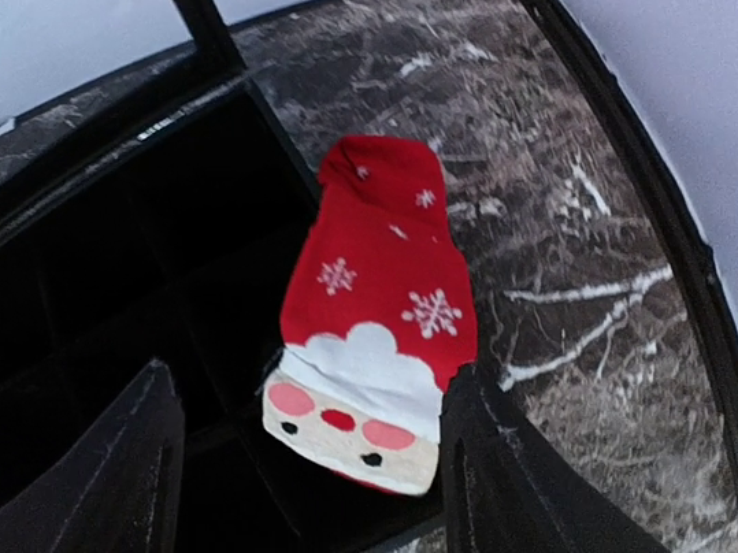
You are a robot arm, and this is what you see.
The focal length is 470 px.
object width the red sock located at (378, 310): 3.2 inches
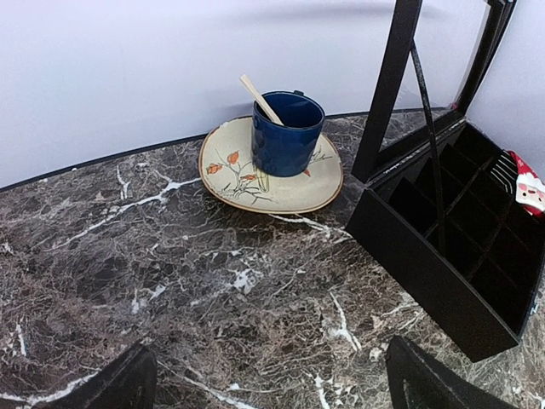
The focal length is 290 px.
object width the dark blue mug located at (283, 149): 3.3 inches
